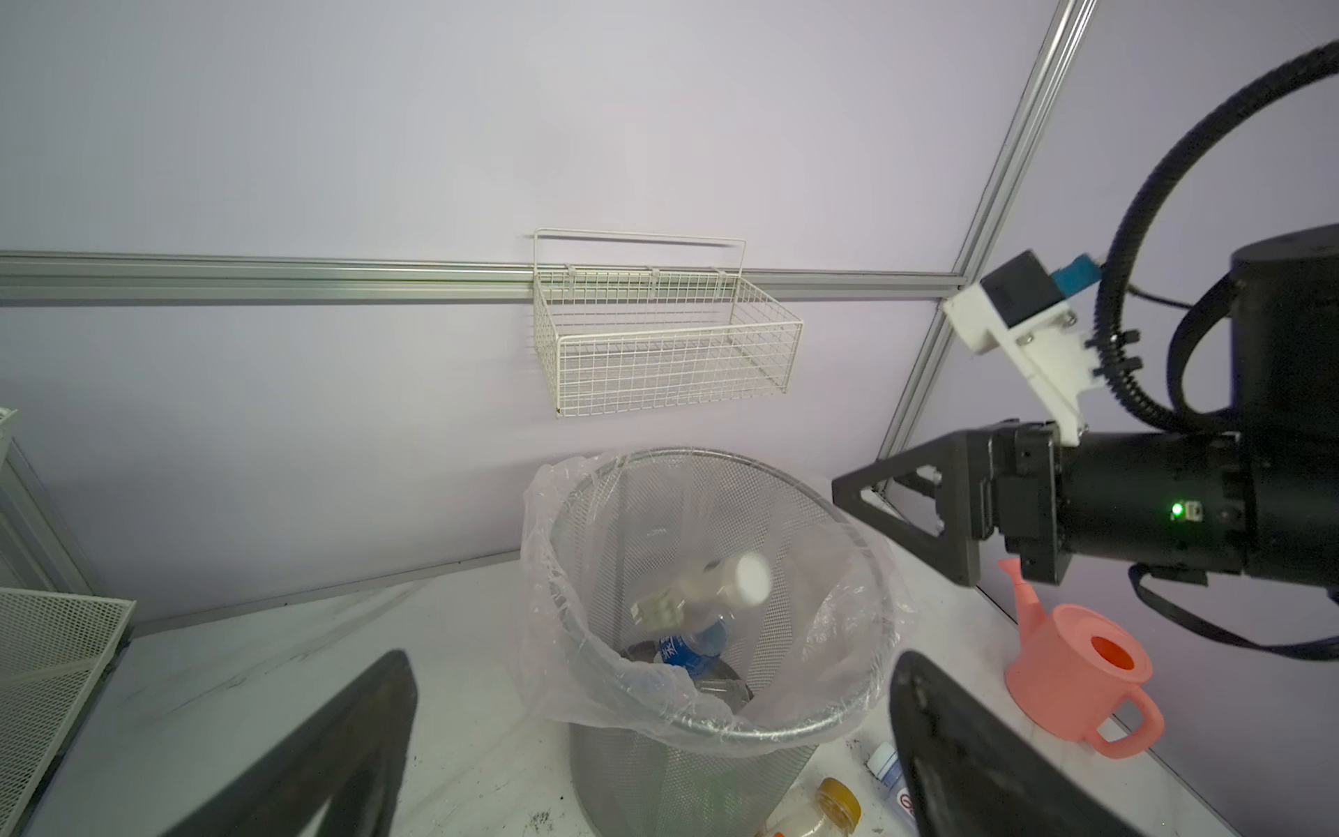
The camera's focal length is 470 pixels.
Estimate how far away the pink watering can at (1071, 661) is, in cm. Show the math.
Actual size ≈ 14.7 cm
Edges: (1034, 721), (1101, 615)
Size in pixels = √((1101 - 1034)² + (721 - 615)²) = 125 px
Depth = focal length · actual size / size in pixels = 470 · 14.7 / 125 = 55.3 cm
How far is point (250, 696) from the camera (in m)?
0.50
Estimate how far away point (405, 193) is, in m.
0.46
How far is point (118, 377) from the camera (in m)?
0.45
